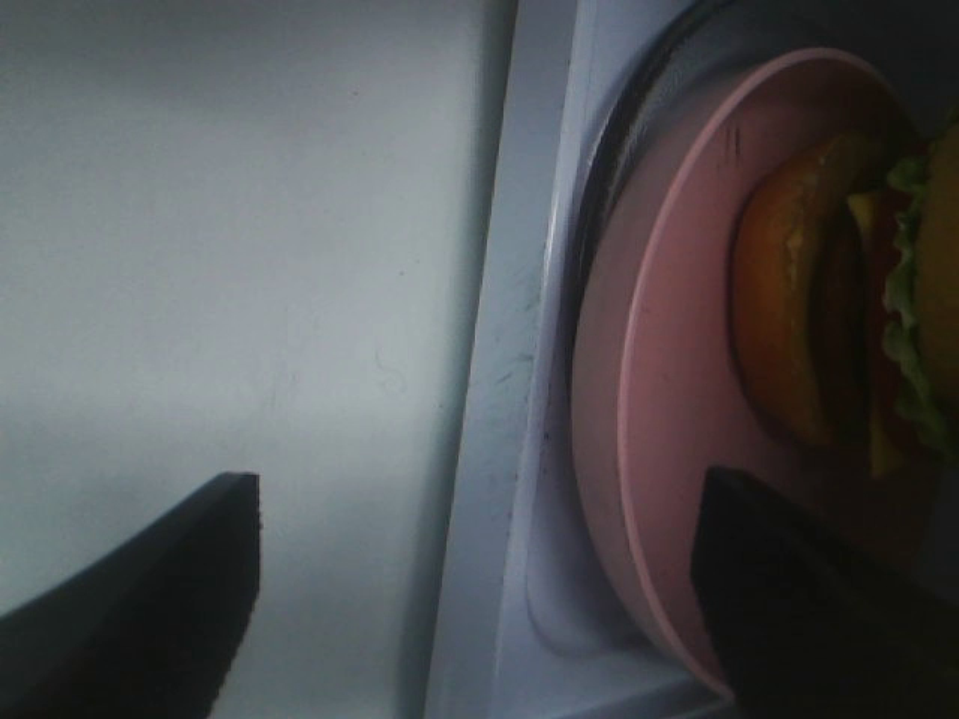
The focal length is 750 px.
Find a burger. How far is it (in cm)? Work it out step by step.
Position in the image: (847, 238)
Endpoints: (845, 134), (845, 445)
Size in the image = 445 − 134 = 311 px
Physical size ≈ 10.5 cm
Depth = focal length × physical size / size in the image = 750 × 10.5 / 311 = 25.3 cm
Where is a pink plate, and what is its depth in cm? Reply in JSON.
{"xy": [664, 412], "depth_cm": 24.1}
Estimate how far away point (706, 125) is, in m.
0.18
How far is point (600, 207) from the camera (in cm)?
20.9
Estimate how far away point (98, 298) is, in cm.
17.3
